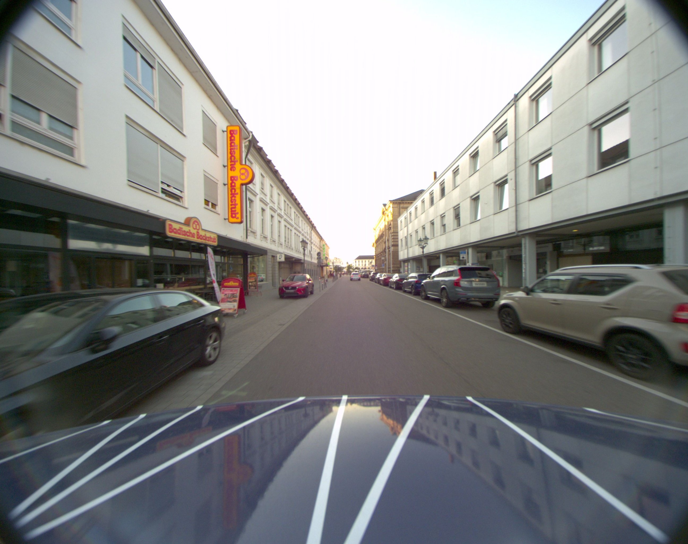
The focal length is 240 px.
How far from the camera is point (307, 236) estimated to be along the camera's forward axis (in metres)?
43.6

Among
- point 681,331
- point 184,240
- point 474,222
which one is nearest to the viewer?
point 681,331

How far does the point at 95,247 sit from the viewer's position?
6.99 meters

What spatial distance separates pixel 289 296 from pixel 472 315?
995cm

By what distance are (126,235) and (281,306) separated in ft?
22.7

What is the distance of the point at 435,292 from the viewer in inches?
430

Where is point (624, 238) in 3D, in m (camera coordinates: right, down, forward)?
(13.80, -1.78, 11.96)

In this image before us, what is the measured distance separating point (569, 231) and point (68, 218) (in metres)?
18.6

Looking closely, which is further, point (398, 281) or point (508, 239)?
point (398, 281)

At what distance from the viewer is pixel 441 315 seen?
895 centimetres

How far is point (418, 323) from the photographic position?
753cm

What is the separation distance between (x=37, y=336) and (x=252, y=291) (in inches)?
620

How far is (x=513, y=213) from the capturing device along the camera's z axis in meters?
14.5

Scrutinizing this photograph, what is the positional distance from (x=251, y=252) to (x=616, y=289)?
46.8 ft

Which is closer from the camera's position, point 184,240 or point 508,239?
point 184,240

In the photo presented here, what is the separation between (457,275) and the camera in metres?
9.32

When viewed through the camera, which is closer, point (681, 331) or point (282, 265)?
point (681, 331)

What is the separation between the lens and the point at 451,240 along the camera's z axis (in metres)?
23.3

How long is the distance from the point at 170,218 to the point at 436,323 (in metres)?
11.0

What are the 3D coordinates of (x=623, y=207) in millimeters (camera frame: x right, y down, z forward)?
(10079, -2413, 8754)

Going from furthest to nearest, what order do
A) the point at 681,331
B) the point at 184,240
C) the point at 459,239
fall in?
the point at 459,239
the point at 184,240
the point at 681,331

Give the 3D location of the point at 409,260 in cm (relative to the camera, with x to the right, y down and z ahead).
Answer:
(1124, -243, 4249)

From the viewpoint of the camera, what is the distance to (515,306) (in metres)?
5.53
